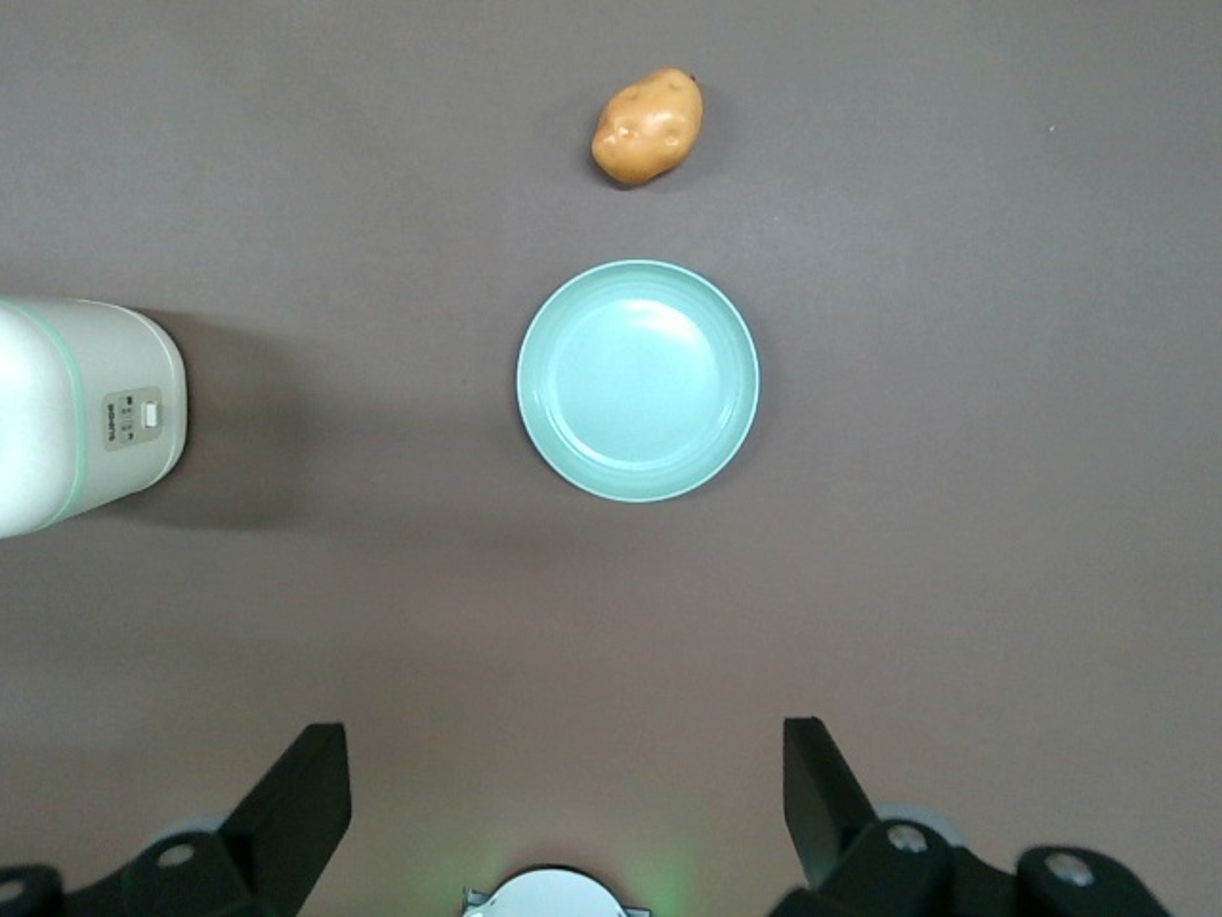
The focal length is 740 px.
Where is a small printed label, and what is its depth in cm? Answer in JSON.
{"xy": [125, 409], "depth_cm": 54.3}
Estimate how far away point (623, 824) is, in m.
0.71
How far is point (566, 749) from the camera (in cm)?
69.6
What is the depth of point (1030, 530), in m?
0.65
